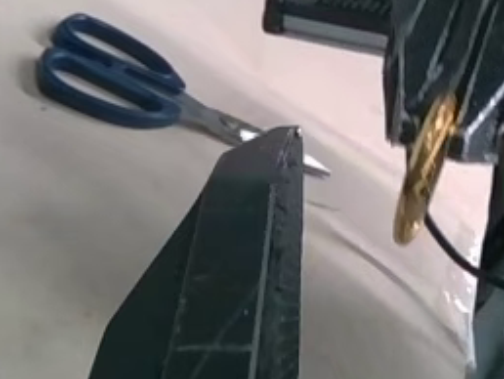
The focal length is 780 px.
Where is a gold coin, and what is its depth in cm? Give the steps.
Location: (428, 153)
Opposite edges: (398, 243), (448, 93)
Size in pixels = sqrt((448 - 398)^2 + (243 - 93)^2) = 158 px
Physical size: about 2.5 cm
Distance = focal length * physical size / size in pixels = 780 * 2.5 / 158 = 12.3 cm
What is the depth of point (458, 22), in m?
0.14
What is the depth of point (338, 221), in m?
0.42
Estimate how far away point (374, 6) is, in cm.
20.6
